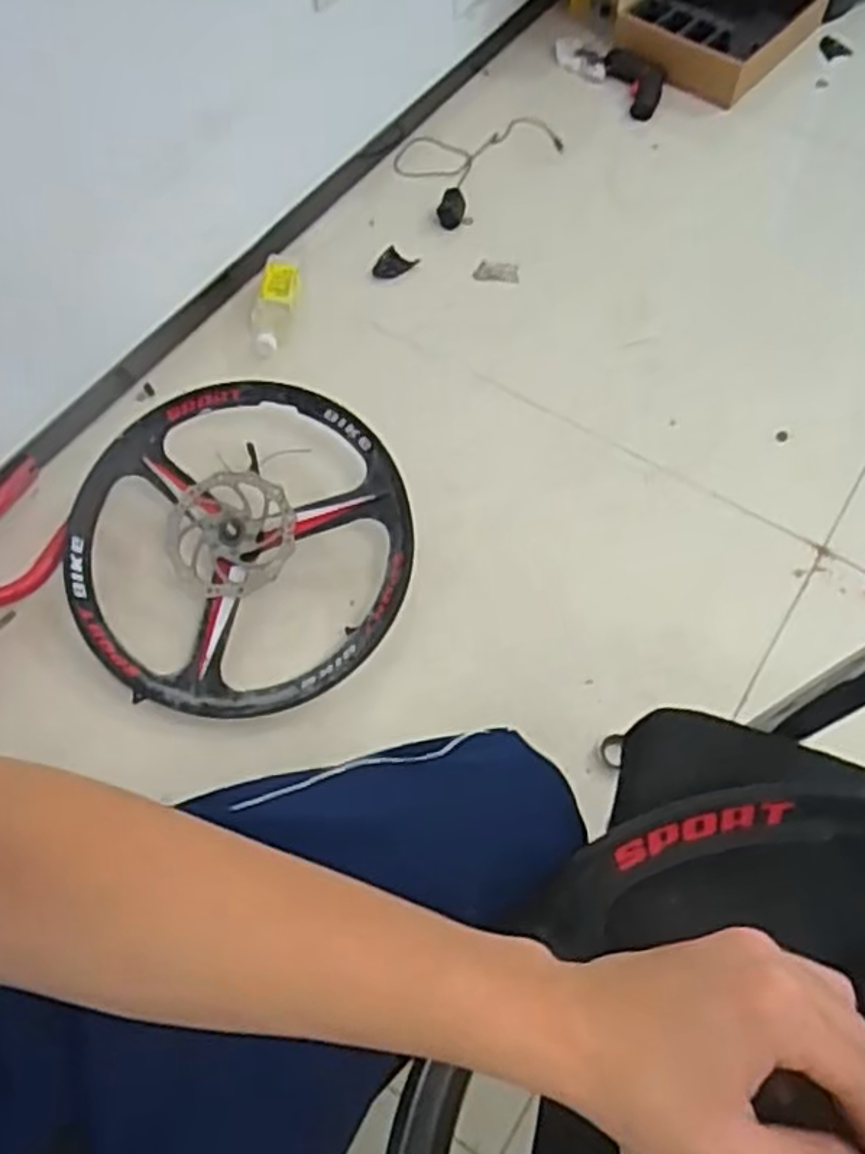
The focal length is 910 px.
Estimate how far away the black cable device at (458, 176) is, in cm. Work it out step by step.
Endpoints: (438, 222), (558, 135)
Real size ~ 25.6 cm
Size in the image = sqrt((558 - 438)**2 + (222 - 135)**2) = 148 px
Depth = focal length * real size / size in the image = 910 * 25.6 / 148 = 157.4 cm
